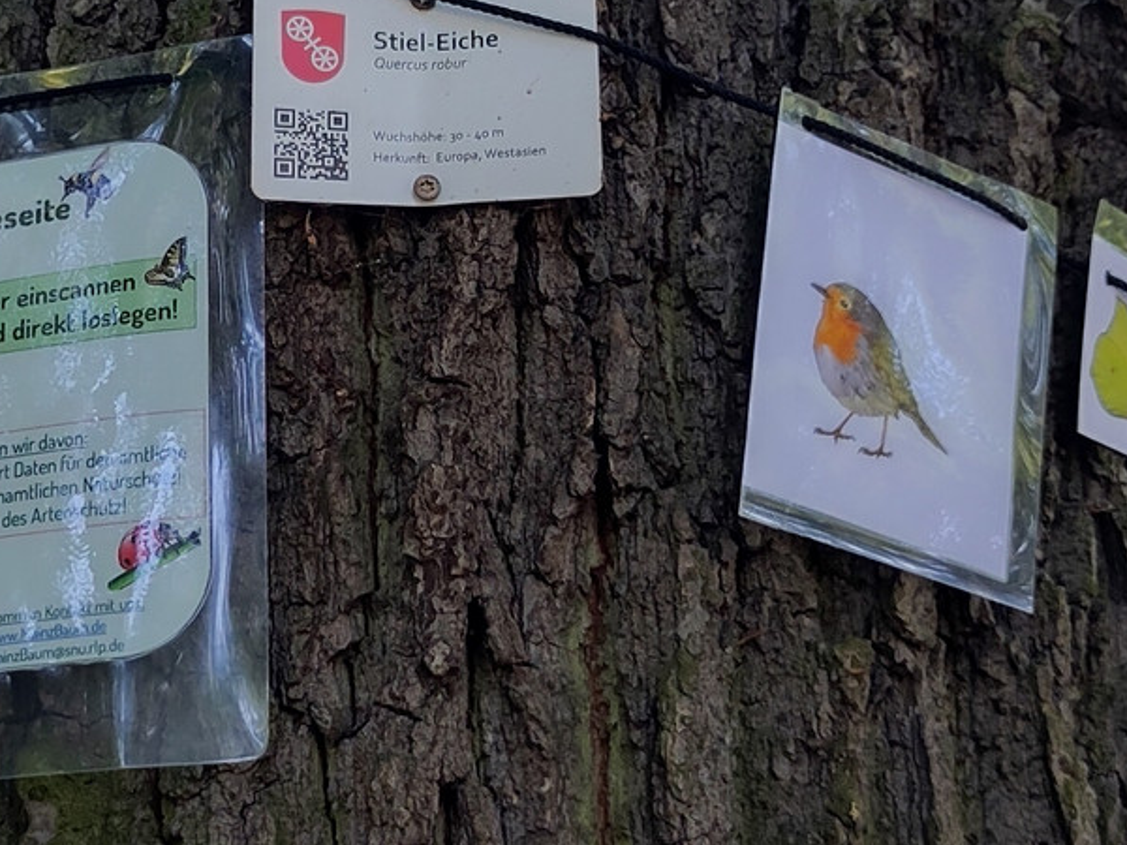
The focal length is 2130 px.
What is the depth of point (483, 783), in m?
0.672
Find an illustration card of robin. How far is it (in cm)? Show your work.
Pixel: (900, 359)
Opposite edges: (857, 124), (934, 577)
Span in pixels = √((934 - 857)² + (577 - 124)²) = 459 px
Actual span ≈ 16.0 cm
Distance = focal length × actual span / span in pixels = 2130 × 16.0 / 459 = 74.2 cm
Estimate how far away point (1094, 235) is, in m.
0.789
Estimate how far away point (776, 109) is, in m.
0.736
